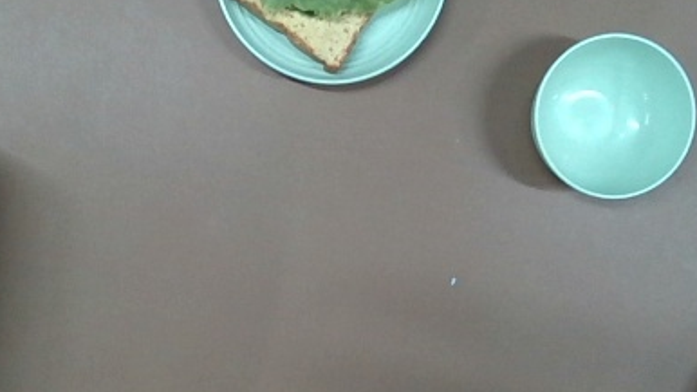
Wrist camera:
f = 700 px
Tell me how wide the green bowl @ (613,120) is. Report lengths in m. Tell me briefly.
Side to side, the width of the green bowl @ (613,120) is about 0.134 m.

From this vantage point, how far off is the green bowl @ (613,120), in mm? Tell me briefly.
The distance between the lens and the green bowl @ (613,120) is 612 mm.

